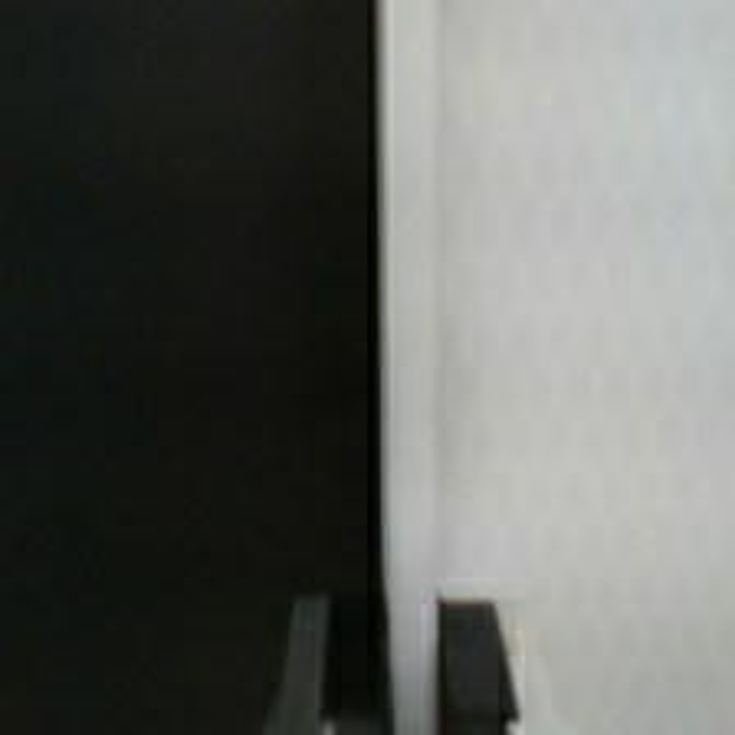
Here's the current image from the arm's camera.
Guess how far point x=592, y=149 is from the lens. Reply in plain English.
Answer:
From the viewpoint of this photo, point x=592, y=149 is 10.0cm away.
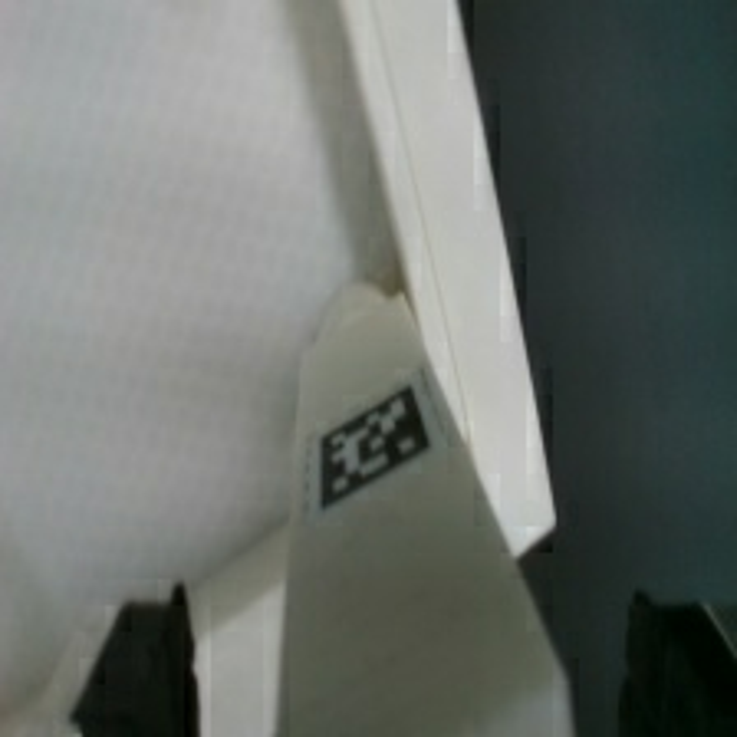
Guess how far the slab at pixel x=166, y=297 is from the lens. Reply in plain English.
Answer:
From the viewpoint of this photo, the slab at pixel x=166, y=297 is 16.8cm away.
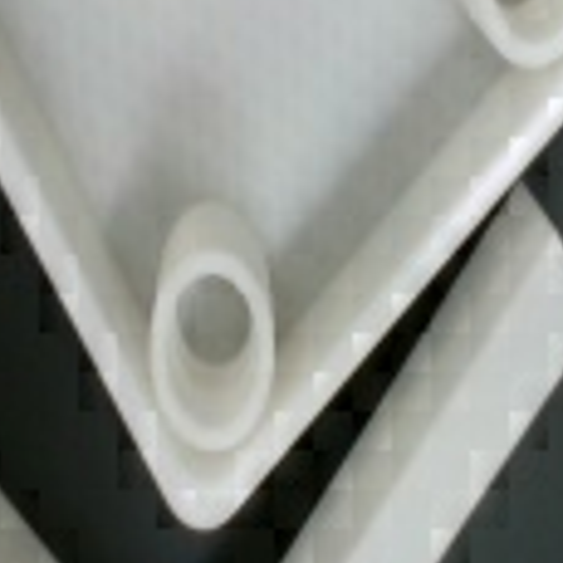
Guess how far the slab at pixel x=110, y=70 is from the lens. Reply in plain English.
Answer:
From the viewpoint of this photo, the slab at pixel x=110, y=70 is 21.5cm away.
